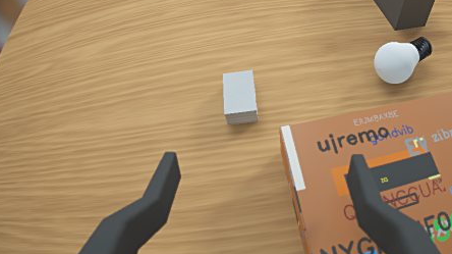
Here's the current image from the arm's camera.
Q: In which direction and by how much should the end effector translate sideways to align with the block at (239,97)?
A: The left/right gap between the gripper fingers and the block at (239,97) measures 0.018 meters left.
Q: Are my fingertips within 0.08 meters of the bulb?
A: no
Q: Is the arm lined up on the spot at pixel (325,18), give or take 0.024 meters?
A: no
Q: Distance from the jaw tips to the spot at pixel (64,91) along the approach axis?
A: The approach-axis offset between the TCP and the spot at pixel (64,91) is 0.107 meters.
Q: The spot at pixel (92,214), left of the hand or right of it?
A: Aligning the TCP with the spot at pixel (92,214) requires a shift to the left.
Q: State the lateral offset of the spot at pixel (64,91) with respect to the gripper tips.
A: Lining my fingers up with the spot at pixel (64,91) takes a sideways move of 0.182 meters left.
